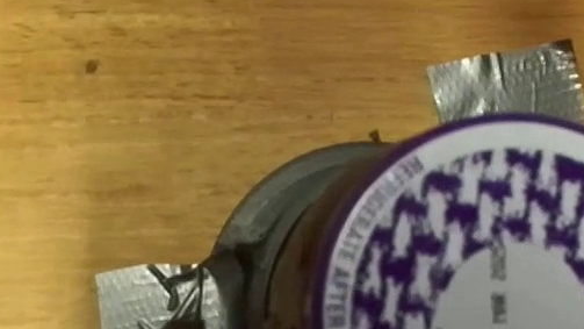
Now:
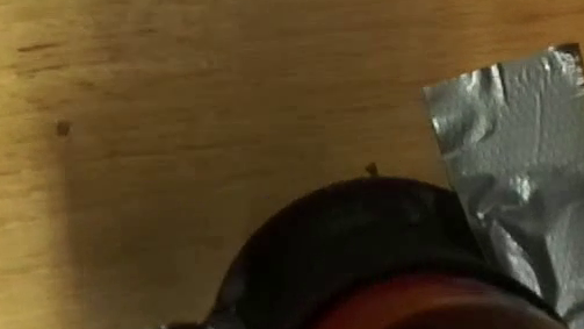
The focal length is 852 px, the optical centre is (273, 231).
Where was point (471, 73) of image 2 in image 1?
[473, 58]
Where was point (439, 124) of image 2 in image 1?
[440, 101]
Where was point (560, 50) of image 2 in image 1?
[554, 46]
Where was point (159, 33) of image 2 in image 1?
out of view
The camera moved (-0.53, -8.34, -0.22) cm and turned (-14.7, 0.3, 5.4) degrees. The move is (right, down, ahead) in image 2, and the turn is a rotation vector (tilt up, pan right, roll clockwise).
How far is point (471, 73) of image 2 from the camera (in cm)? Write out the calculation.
Same point in image 1: (473, 58)
Lens distortion: small
Without the rotation = (473, 58) rotated by (14.7, -0.3, -5.4) degrees = (457, -208)
Disparity in y = -208 - 73 = -281 px
Pixels from centre = -208 - 231 = -439 px
Depth = (focal length * move down - pixels from centre * move ahead) / disparity = (852 * (-8.34) - (-439) * (-0.22)) / (-281) = (-7105.68 - 96.58) / (-281) = -7202.26 / (-281) = 25.6 cm
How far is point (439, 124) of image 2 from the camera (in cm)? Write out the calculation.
Same point in image 1: (440, 101)
Lens distortion: small
Without the rotation = (440, 101) rotated by (14.7, -0.3, -5.4) degrees = (424, -153)
Disparity in y = -153 - 124 = -277 px
Pixels from centre = -153 - 231 = -384 px
Depth = (focal length * move down - pixels from centre * move ahead) / disparity = (852 * (-8.34) - (-384) * (-0.22)) / (-277) = (-7105.68 - 84.48) / (-277) = -7190.16 / (-277) = 26.0 cm
